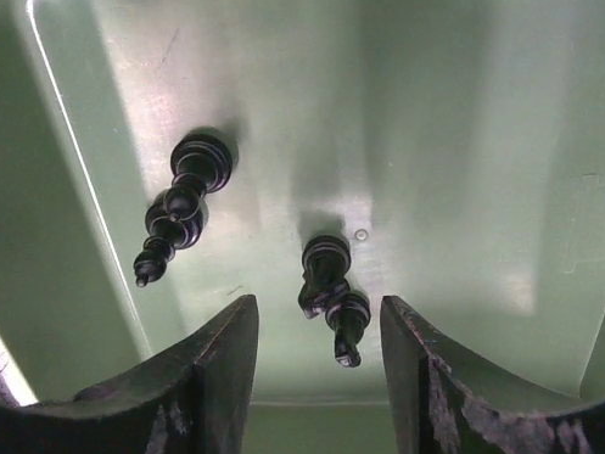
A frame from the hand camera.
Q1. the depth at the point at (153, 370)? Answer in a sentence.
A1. The depth of the point at (153, 370) is 0.089m.

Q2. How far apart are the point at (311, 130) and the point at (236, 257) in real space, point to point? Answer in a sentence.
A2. In the real scene, the point at (311, 130) and the point at (236, 257) are separated by 0.057m, point to point.

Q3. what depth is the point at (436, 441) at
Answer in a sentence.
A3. The camera is separated from the point at (436, 441) by 0.079m.

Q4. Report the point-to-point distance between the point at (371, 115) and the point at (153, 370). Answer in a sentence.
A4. The Euclidean distance from the point at (371, 115) to the point at (153, 370) measures 0.099m.

